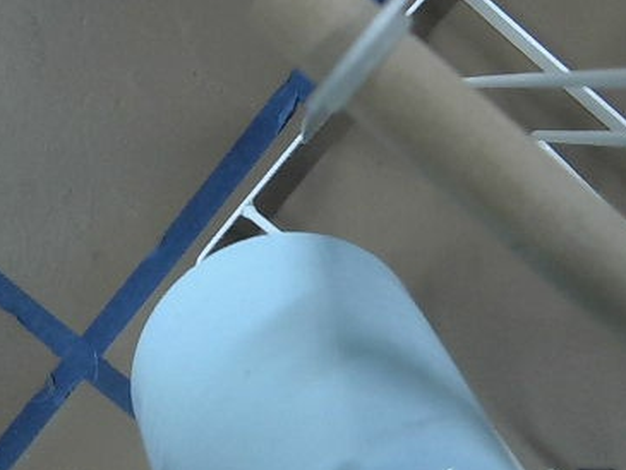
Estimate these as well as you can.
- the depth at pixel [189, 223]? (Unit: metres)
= 0.278
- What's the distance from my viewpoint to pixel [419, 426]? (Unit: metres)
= 0.128
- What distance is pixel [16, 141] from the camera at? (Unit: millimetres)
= 275
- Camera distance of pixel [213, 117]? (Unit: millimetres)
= 276
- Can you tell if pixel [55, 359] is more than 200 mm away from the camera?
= Yes
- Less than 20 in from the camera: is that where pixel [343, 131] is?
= Yes
